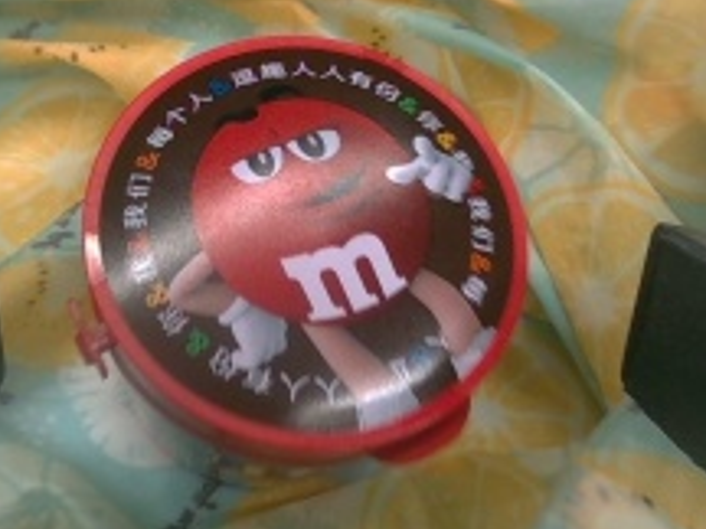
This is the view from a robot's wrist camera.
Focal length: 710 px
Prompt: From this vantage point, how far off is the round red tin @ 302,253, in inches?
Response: 3.9 inches

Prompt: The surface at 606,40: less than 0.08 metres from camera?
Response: no

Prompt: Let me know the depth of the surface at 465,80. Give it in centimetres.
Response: 17.4 centimetres

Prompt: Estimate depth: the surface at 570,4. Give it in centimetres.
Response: 15.6 centimetres

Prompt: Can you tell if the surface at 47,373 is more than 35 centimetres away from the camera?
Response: no

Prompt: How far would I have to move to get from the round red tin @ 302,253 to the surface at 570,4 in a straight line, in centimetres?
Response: 9.4 centimetres

